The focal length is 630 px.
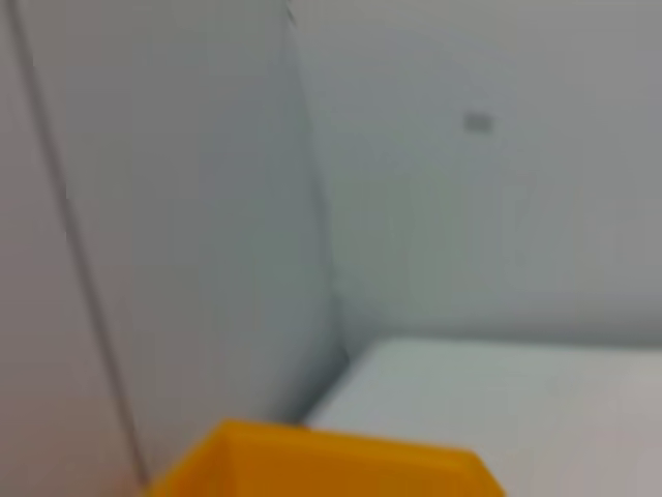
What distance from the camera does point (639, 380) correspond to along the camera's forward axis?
664mm

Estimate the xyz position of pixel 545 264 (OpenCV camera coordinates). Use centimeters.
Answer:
(26.4, 1.6, 75.5)

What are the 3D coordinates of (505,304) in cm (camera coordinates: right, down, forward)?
(22.7, 6.8, 79.2)

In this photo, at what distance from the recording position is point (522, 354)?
764mm

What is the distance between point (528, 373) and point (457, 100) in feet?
1.06

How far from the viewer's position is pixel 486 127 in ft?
2.39

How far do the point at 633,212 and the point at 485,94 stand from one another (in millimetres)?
208

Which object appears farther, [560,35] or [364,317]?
[364,317]

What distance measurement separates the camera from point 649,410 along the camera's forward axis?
24.04 inches

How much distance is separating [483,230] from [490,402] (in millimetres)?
209

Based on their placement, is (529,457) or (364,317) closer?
(529,457)

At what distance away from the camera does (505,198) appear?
746mm

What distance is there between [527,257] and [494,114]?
0.17 meters

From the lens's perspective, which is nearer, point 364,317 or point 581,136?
point 581,136

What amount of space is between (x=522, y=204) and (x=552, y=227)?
43 millimetres

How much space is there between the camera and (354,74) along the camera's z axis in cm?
76.4

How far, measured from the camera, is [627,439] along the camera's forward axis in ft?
1.89

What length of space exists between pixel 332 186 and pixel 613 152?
32.9cm

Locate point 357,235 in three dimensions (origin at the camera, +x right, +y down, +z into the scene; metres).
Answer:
(0.044, -0.020, 0.827)

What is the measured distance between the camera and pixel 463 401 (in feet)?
2.26

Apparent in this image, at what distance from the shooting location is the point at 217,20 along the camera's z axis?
2.097 feet
